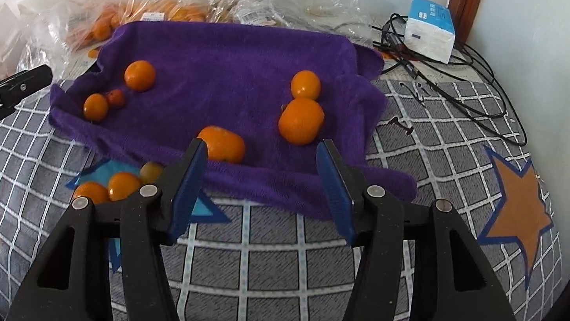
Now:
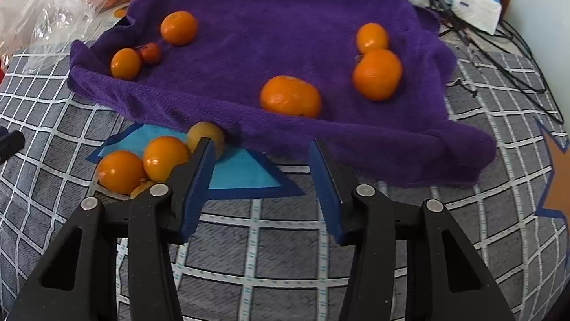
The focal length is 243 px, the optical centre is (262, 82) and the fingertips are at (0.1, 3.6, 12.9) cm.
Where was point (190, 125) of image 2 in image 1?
[143, 164]
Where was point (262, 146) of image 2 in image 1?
[198, 182]
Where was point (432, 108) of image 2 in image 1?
[351, 151]
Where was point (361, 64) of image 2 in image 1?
[285, 113]
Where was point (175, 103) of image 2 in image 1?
[131, 146]
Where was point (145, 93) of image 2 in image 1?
[109, 136]
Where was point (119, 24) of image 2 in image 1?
[90, 70]
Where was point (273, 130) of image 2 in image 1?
[205, 170]
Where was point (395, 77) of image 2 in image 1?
[315, 124]
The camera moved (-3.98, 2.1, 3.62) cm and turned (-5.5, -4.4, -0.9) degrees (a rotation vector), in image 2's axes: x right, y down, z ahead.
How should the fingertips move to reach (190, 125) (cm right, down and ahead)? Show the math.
In image 1: (143, 164)
Lens distortion: too large to triangulate
Estimated depth ≈ 16.9 cm
Right of the camera ≈ -5.2 cm
Down from the camera ≈ 3.2 cm
Offset = (right, down, depth) − fingertips = (-5.2, 3.2, 16.9) − (0.1, 3.6, 12.9) = (-5.3, -0.4, 4.0) cm
Between the fingers? no
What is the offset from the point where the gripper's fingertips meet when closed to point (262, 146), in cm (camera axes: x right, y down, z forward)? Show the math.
In image 1: (198, 182)
Lens distortion: too large to triangulate
Estimated depth ≈ 15.9 cm
Right of the camera = (x − centre x) × depth / focal length = (262 − 262) × 15.9 / 243 = 0.0 cm
Down from the camera = (y − centre y) × depth / focal length = (146 − 82) × 15.9 / 243 = 4.2 cm
Offset = (right, down, depth) − fingertips = (0.0, 4.2, 15.9) − (0.1, 3.6, 12.9) = (-0.1, 0.6, 3.0) cm
Between the fingers? no
